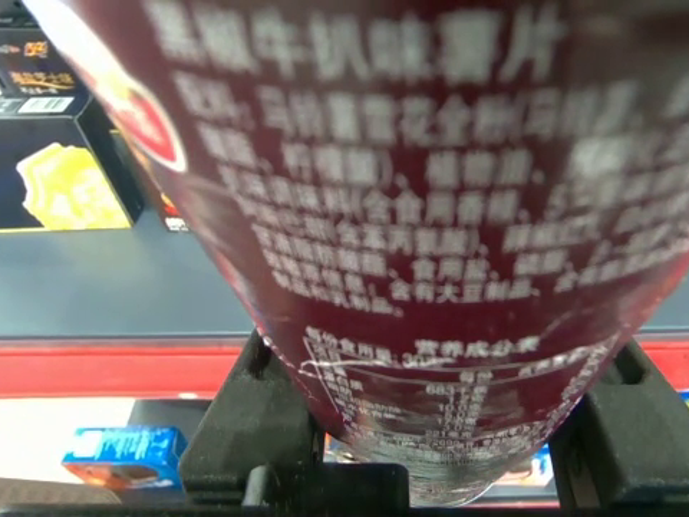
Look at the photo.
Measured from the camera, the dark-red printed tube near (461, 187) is 3.3 cm away.
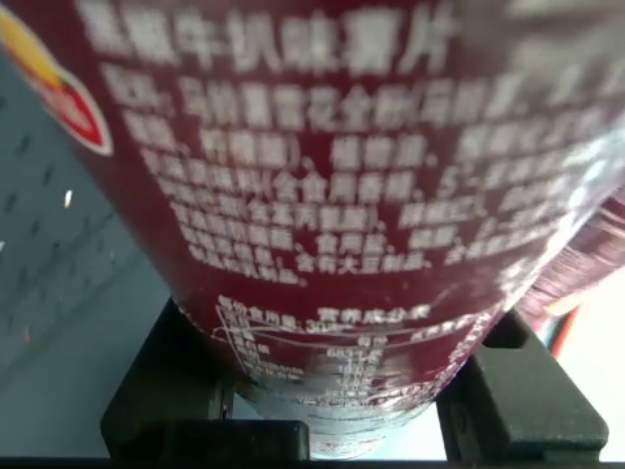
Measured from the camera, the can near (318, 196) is 3.7 cm away.
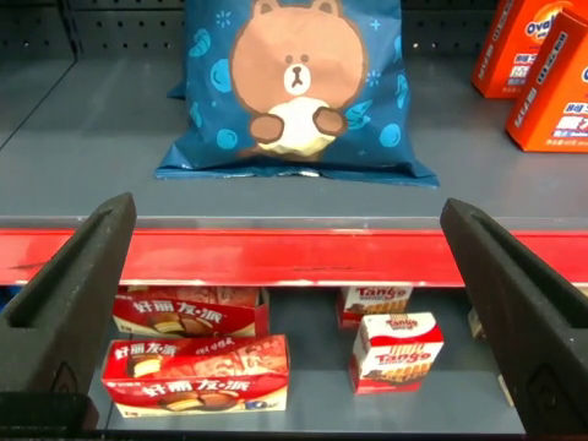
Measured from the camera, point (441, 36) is 48.7 cm away.
